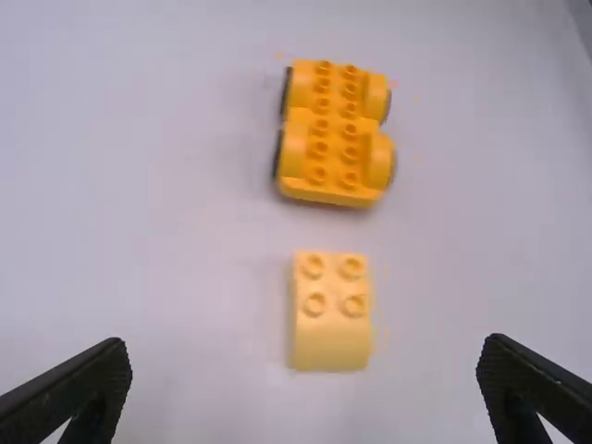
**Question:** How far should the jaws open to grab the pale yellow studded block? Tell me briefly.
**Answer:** To grasp the pale yellow studded block, the gripper must open about 1.3 inches.

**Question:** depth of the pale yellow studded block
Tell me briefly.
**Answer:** The camera sees the pale yellow studded block at a depth of 5.6 inches.

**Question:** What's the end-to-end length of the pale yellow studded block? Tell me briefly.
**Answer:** From one end to the other, the pale yellow studded block is roughly 1.9 inches.

